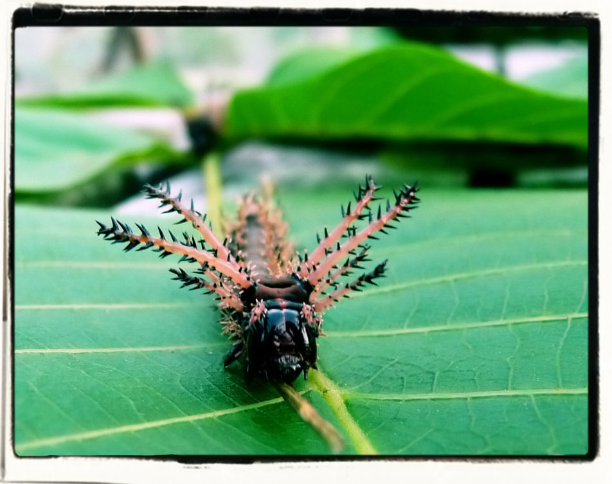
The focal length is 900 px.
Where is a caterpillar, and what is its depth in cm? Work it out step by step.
Pixel: (271, 276)
Endpoints: (99, 234), (382, 276)
Apparent size = √((382 − 99)² + (276 − 234)²) = 286 px
Physical size ≈ 1.8 cm
Depth = focal length × physical size ÷ apparent size = 900 × 1.8 ÷ 286 = 5.7 cm
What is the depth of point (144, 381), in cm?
5.7
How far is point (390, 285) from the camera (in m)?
0.069
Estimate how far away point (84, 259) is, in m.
0.074
